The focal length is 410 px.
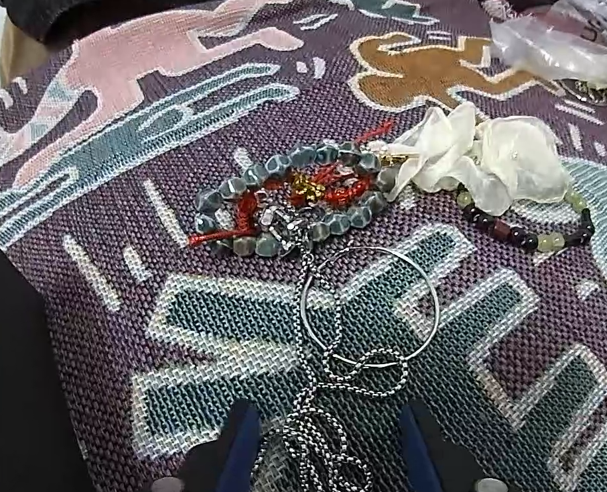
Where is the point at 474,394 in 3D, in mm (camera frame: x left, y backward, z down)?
(-57, -122, 49)

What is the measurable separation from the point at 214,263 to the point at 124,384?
0.059 meters

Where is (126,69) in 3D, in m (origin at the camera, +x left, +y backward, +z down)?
(0.140, -0.282, -0.144)

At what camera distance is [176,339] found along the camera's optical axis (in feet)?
0.457

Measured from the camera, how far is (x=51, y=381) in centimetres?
11.9

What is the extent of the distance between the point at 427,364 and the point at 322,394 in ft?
0.122

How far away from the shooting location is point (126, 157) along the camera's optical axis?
209 millimetres

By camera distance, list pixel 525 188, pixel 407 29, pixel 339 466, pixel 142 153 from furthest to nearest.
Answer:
pixel 407 29
pixel 142 153
pixel 525 188
pixel 339 466

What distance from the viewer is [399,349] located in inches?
5.27

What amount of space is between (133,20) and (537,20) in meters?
0.348

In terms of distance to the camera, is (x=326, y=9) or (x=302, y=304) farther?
(x=326, y=9)

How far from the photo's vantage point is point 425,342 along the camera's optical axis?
0.135 meters

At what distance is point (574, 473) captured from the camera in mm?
99

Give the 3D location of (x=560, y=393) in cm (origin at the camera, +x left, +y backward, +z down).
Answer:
(-9.2, -11.8, 5.0)

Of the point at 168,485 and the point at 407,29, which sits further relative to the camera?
the point at 407,29

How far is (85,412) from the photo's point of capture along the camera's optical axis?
12.2cm

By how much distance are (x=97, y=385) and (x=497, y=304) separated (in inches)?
6.04

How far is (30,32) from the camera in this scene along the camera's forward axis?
0.355 m

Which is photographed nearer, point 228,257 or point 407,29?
point 228,257

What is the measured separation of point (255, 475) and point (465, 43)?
13.70 inches

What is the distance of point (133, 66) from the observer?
285 millimetres

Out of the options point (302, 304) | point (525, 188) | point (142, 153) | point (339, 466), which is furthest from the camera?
point (142, 153)
